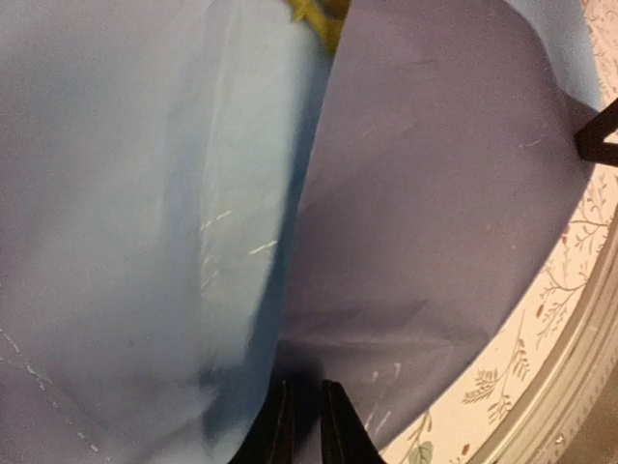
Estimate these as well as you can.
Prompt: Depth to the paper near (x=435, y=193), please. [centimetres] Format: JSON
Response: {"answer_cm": 12}

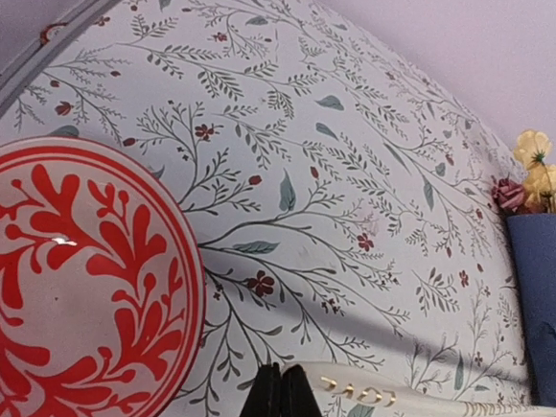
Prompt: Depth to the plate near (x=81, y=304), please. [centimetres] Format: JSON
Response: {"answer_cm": 13}

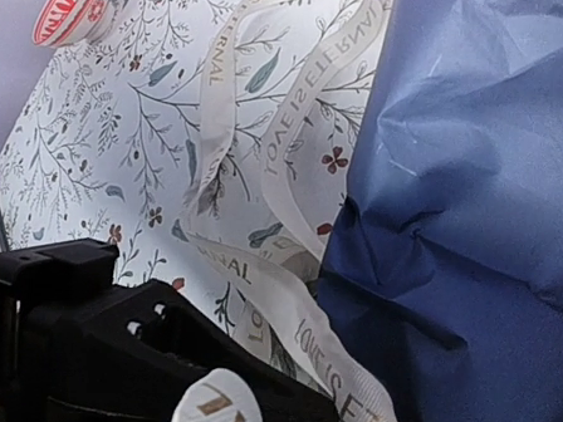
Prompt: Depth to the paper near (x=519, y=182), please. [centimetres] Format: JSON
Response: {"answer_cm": 11}

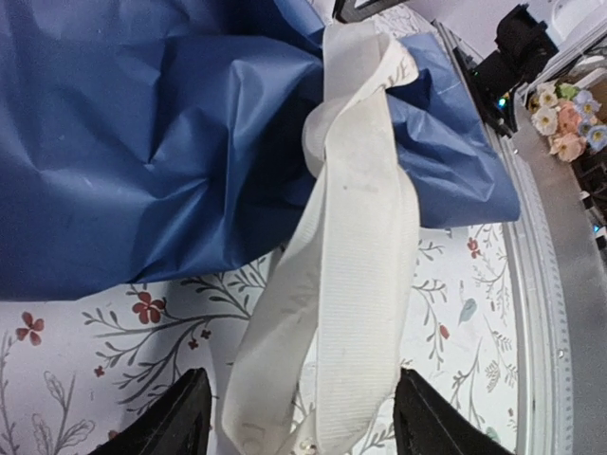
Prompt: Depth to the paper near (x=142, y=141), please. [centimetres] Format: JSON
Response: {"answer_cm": 9}

